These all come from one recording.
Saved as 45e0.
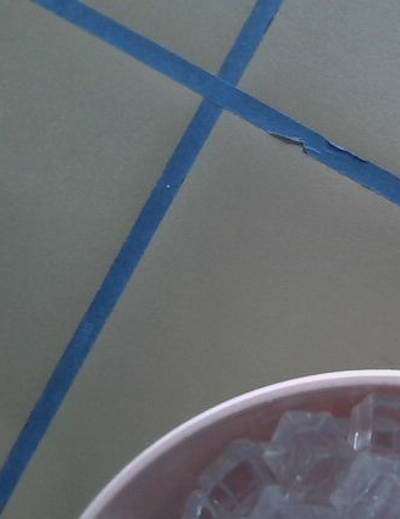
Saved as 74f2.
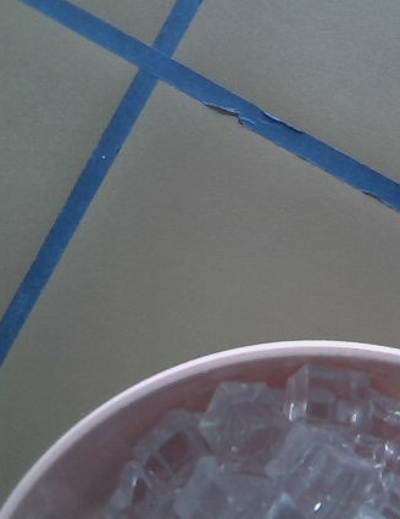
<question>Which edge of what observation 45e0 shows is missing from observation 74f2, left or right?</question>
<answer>Left.</answer>
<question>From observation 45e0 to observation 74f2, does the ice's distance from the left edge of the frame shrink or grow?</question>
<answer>Shrink.</answer>
